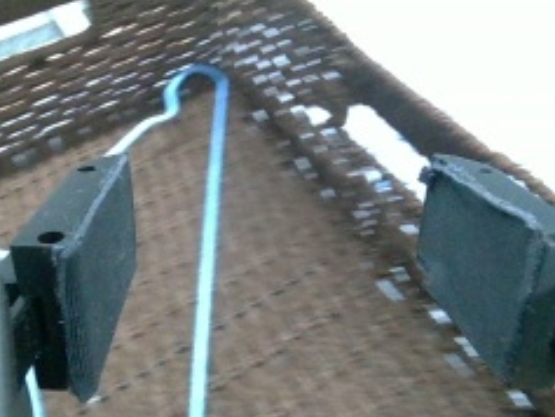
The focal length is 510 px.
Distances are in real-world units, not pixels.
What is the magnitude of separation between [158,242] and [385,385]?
0.151 m

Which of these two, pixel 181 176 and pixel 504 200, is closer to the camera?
pixel 504 200

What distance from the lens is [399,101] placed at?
0.240 metres

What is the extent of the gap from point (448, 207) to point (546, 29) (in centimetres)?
44.3

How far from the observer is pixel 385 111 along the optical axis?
0.817 feet

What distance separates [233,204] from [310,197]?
5.0 cm

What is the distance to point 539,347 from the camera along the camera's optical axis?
0.286 feet

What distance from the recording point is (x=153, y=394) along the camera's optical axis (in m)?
0.246

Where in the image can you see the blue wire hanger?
(207, 282)

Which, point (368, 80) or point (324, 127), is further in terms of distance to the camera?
point (324, 127)

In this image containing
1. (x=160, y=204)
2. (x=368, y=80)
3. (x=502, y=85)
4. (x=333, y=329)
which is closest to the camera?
(x=368, y=80)

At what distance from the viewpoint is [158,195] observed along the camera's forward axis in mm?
323

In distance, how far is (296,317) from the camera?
0.909 ft

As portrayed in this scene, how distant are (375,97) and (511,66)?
241 millimetres

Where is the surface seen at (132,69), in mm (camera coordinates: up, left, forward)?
(97, 102, 354)

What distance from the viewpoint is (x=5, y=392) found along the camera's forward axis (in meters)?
0.055

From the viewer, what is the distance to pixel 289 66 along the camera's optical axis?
0.995 feet

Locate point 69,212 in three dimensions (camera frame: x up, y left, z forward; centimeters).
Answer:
(-0.1, 3.6, 8.6)
